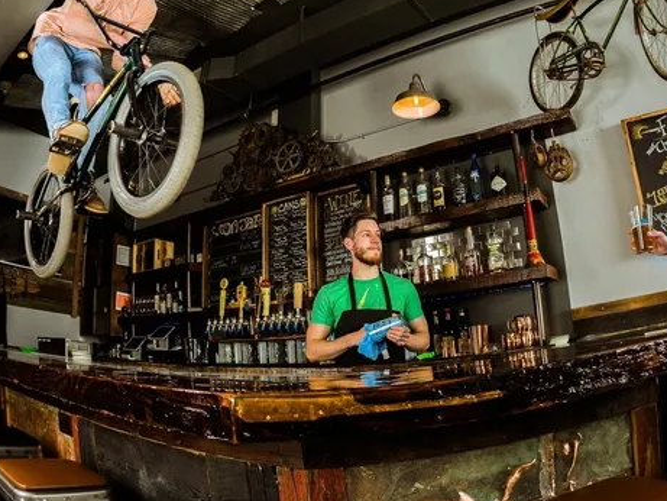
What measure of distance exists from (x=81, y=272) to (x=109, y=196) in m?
0.38

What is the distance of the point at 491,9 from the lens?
2878mm

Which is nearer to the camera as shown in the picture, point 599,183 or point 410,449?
point 410,449

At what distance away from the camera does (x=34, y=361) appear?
1.70 meters

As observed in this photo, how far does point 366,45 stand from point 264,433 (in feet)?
9.36

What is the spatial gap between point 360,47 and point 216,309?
2400 mm

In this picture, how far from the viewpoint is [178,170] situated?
7.02 ft

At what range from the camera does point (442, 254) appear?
3.38 metres

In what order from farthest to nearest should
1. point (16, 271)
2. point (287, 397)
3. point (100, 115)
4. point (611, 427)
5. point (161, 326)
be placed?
point (161, 326)
point (100, 115)
point (16, 271)
point (611, 427)
point (287, 397)

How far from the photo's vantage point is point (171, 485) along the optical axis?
1530mm

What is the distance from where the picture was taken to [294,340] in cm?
378

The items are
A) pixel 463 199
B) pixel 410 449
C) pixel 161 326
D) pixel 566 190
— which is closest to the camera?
pixel 410 449

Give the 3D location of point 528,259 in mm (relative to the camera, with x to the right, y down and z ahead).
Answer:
(1211, 56, 2826)

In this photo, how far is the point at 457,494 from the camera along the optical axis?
3.52 ft

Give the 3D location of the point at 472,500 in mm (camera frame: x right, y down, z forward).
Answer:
(316, 548, 1081)

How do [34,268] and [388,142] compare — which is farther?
[388,142]

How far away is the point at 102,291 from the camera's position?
2.72m

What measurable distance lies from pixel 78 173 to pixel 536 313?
2.54 m

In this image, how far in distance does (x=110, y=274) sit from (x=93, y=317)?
22 centimetres

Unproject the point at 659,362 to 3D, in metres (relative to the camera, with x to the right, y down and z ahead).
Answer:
(0.73, 0.25, 1.00)

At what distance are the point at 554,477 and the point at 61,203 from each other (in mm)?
2127

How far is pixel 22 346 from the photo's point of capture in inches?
74.7

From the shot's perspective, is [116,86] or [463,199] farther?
[463,199]
